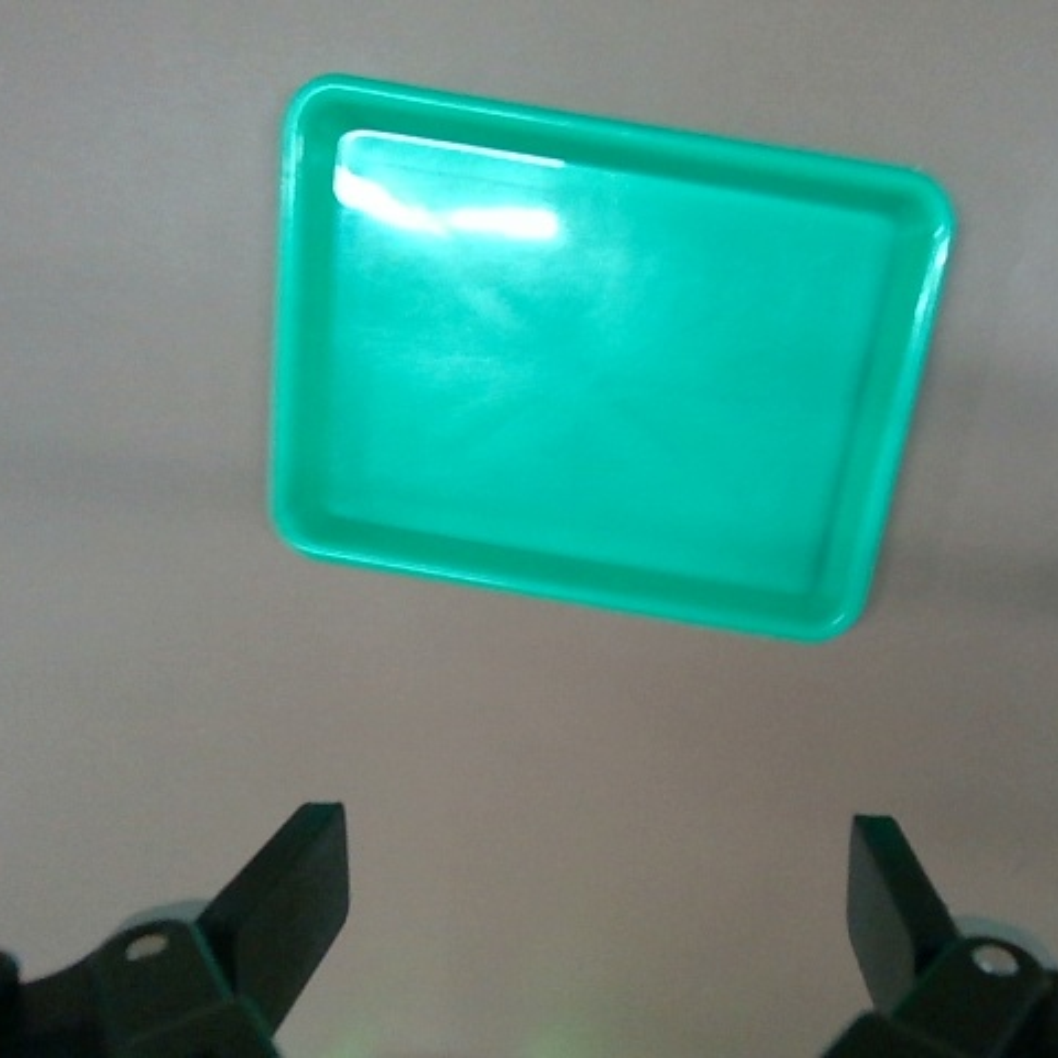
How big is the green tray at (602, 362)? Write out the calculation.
Real span ~ 33.7 cm
Edge pixels: (275, 310), (910, 414)
Span in the image = sqrt((910 - 275)**2 + (414 - 310)**2) = 643 px
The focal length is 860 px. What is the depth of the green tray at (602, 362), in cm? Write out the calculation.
Distance from the camera = focal length * real span / span in the image = 860 * 33.7 / 643 = 45.1 cm
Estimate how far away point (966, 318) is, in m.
0.455
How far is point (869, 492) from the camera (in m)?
0.459
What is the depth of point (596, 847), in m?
0.563
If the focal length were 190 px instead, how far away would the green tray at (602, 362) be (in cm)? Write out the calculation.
Distance from the camera = focal length * real span / span in the image = 190 * 33.7 / 643 = 10.0 cm
